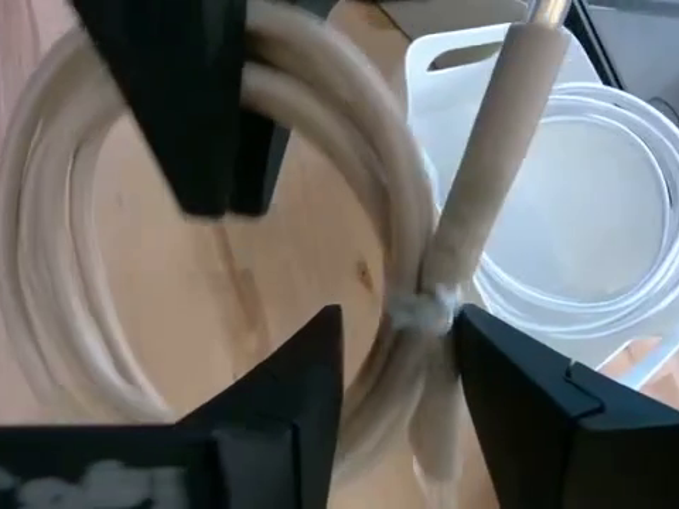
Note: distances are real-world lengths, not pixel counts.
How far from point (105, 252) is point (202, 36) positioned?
0.520 feet

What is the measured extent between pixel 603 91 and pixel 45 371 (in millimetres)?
287

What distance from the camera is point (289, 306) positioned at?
0.798ft

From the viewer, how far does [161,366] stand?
214 mm

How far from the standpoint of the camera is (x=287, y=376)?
2.80 inches

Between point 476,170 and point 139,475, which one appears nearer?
point 139,475

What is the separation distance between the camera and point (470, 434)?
25.9 cm

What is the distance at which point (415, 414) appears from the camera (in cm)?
10.6

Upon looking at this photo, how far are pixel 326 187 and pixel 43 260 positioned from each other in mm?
176

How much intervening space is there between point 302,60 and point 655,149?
0.24 m

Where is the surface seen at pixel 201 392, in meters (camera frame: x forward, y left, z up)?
(0.217, 0.063, -0.064)

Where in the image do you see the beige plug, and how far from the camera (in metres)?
(502, 127), 0.083 metres

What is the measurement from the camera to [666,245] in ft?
0.80

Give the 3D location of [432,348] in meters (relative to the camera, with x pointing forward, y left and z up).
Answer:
(0.098, -0.020, -0.020)

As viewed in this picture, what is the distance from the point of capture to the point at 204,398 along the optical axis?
8.52 inches

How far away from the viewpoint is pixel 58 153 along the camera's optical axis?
107 millimetres

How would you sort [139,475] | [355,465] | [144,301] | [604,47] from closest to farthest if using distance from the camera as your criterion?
[139,475] < [355,465] < [144,301] < [604,47]

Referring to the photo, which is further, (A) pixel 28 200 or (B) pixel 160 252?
(B) pixel 160 252
